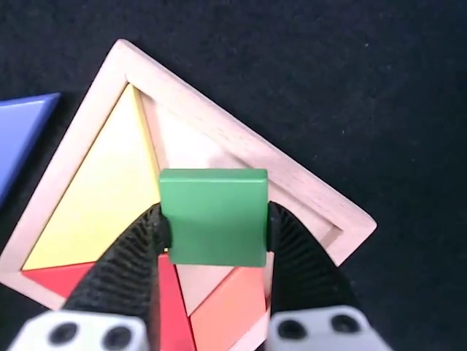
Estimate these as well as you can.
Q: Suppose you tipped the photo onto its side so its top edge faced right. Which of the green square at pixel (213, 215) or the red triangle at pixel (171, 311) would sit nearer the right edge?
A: the green square
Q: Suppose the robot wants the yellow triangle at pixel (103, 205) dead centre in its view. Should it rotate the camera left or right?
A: left
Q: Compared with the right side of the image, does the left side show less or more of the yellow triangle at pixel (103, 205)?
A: more
